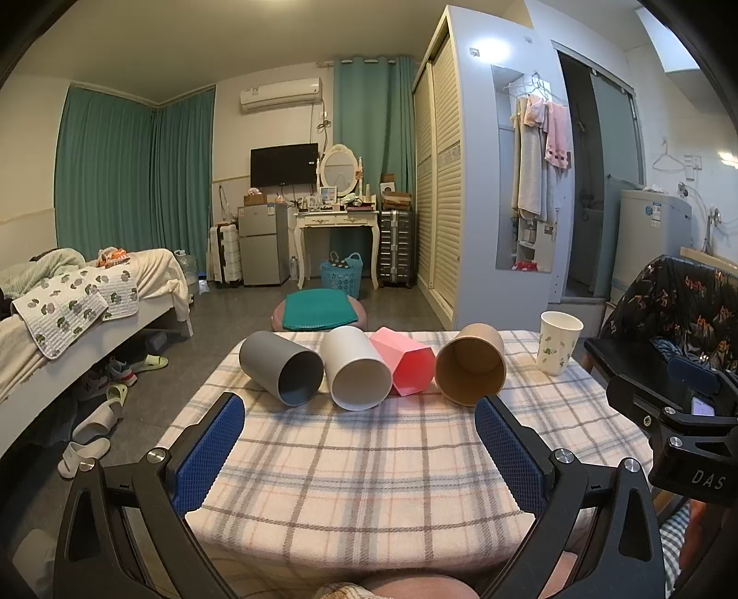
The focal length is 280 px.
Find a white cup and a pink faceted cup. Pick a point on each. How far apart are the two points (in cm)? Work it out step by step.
White cup: at (355, 374), depth ~ 31.7 cm
Pink faceted cup: at (406, 367), depth ~ 32.5 cm
Offset in the image plane ~ 6.0 cm
Depth offset = 32.5 - 31.7 = 0.8 cm
Total distance = sqrt(offset in the image plane**2 + depth offset**2) = sqrt(6.0**2 + 0.8**2) = 6.1 cm
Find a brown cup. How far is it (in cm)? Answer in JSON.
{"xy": [470, 363], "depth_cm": 38.0}
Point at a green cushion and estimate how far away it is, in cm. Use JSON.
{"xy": [318, 311], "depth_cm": 74.1}
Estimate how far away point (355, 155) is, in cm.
252.7
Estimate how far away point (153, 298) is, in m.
1.243
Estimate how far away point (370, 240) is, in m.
2.664
